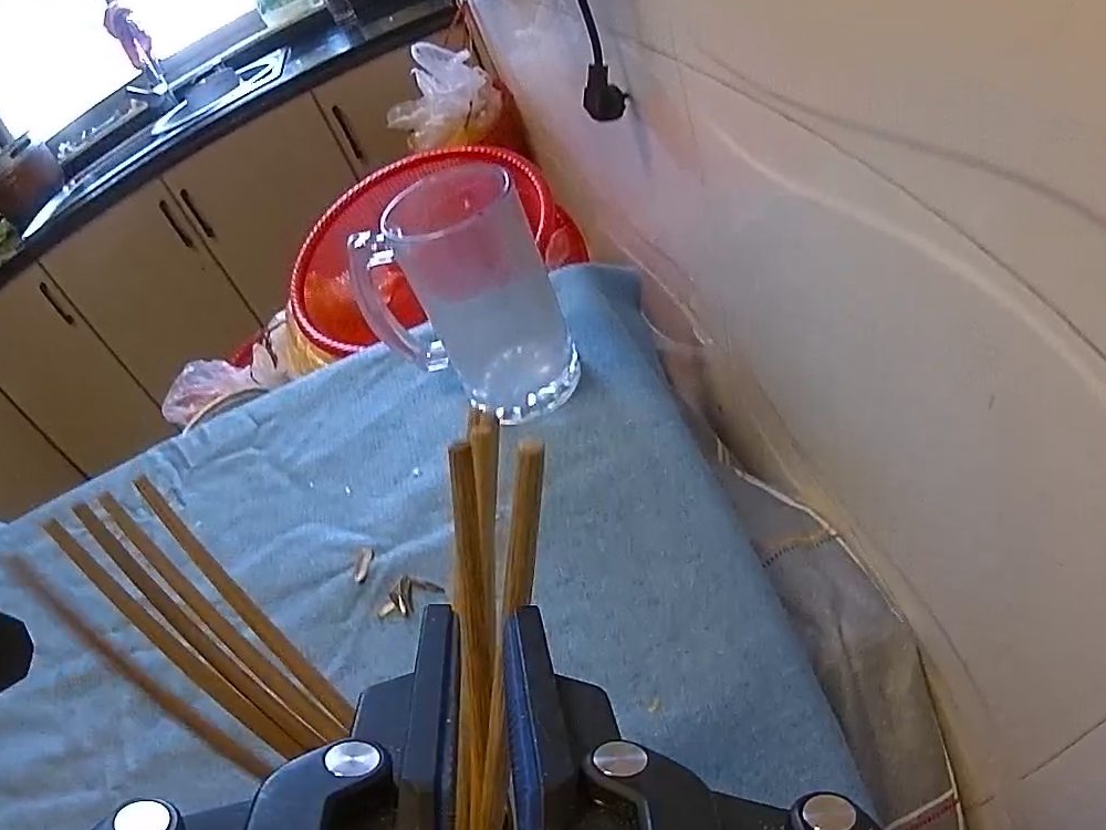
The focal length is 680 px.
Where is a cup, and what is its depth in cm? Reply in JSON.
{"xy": [456, 230], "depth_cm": 34.7}
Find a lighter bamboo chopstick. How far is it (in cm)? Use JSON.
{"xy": [332, 699], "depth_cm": 22.4}
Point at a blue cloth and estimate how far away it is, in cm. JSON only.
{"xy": [658, 604], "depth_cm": 32.9}
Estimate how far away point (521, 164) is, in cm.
75.6
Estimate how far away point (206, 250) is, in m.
1.39
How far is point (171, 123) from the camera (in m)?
1.33
